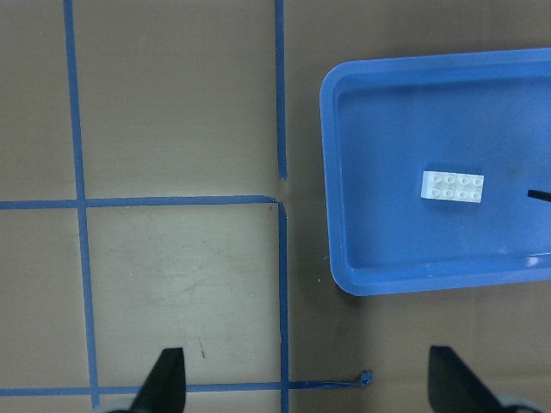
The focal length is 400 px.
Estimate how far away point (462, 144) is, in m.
0.480
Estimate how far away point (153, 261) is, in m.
0.488
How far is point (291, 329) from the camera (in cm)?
50.1
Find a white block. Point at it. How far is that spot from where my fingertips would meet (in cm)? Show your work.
Where the fingertips would meet: pixel (308, 351), depth ≈ 16.0 cm
White block: pixel (441, 185), depth ≈ 46.5 cm
Ahead = object depth − fingertip depth = 46.5 − 16.0 = 30.5 cm
Right of the fingertips ≈ 17.8 cm
Down from the fingertips ≈ -8.4 cm
Straight-line distance = √(ahead² + right² + down²) = √(30.5² + 17.8² + (-8.4)²) = 36.3 cm
